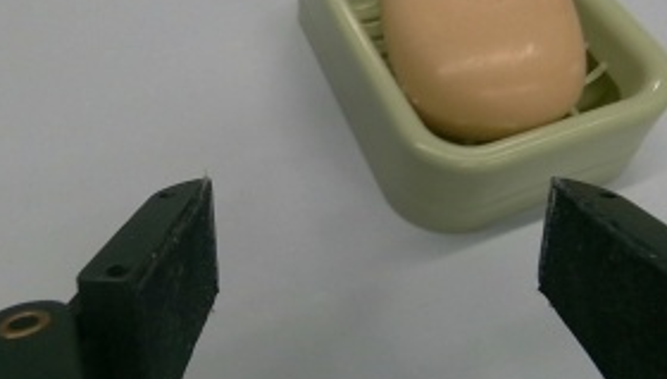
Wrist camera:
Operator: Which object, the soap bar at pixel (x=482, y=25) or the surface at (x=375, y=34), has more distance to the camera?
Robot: the surface at (x=375, y=34)
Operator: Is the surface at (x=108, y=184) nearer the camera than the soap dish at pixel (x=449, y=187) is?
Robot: no
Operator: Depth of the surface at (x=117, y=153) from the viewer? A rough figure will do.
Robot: Estimated at 17cm.
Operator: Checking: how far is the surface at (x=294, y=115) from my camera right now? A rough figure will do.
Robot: I'd say 18cm.
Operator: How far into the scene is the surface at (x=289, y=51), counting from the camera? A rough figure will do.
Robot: Somewhere near 20cm.
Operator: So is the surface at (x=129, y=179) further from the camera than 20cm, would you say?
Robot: no
